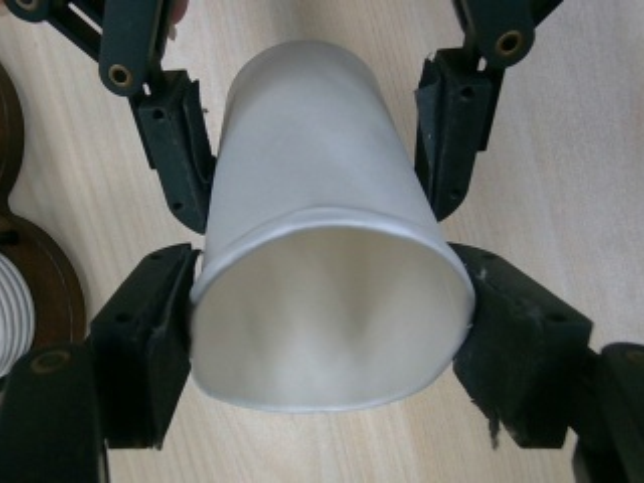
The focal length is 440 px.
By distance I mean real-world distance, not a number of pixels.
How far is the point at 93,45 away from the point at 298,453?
7.69 inches

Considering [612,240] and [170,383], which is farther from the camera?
[612,240]

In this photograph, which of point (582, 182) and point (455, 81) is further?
point (582, 182)

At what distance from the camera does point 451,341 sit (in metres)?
0.079

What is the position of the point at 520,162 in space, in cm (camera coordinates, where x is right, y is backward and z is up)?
(8.2, -19.0, 3.3)

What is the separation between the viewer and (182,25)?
0.199 m

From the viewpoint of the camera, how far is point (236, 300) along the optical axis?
76mm

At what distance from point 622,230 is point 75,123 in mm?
252

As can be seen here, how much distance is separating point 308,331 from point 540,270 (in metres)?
0.147

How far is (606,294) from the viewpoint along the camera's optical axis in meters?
0.192

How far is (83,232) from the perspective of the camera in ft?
0.698

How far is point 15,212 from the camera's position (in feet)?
0.706

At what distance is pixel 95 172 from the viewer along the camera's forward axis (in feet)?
0.686

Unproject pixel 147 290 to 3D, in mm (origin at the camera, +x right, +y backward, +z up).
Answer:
(-29, -70, -8)

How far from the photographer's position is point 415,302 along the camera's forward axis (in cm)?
7.7

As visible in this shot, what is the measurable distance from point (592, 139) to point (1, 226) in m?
0.273

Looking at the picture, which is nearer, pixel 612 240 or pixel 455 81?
pixel 455 81

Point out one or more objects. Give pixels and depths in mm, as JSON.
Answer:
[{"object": "cup", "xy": [318, 182], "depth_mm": 69}]
